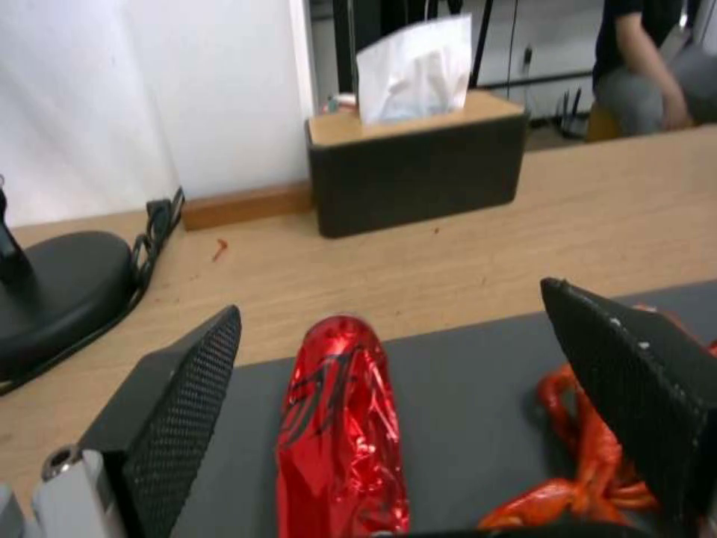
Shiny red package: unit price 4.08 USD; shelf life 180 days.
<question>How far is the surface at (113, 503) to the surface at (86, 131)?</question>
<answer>About 18.6 inches.</answer>
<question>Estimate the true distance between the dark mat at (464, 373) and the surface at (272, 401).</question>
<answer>About 5.5 inches.</answer>
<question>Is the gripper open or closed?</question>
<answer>Open</answer>
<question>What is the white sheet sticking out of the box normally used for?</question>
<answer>Wiping or cleaning</answer>
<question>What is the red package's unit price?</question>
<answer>4.08 USD</answer>
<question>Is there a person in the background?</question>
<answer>Yes</answer>
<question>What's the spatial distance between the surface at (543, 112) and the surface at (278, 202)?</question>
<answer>About 108.8 inches.</answer>
